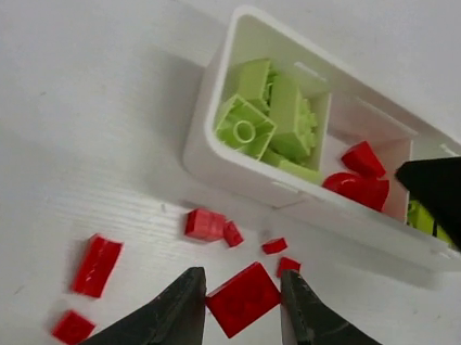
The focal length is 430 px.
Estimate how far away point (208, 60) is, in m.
0.300
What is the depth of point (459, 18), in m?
0.485
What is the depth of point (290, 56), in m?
0.274
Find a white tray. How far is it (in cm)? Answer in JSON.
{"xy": [354, 112], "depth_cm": 31.9}
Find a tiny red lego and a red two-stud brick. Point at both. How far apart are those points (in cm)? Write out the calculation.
Tiny red lego: pixel (247, 295), depth ≈ 15.1 cm
Red two-stud brick: pixel (74, 328), depth ≈ 22.1 cm
Offset across the image ≈ 9.8 cm
Depth offset = 22.1 - 15.1 = 7.0 cm
Distance = sqrt(offset across the image^2 + depth offset^2) = sqrt(9.8^2 + 7.0^2) = 12.0 cm
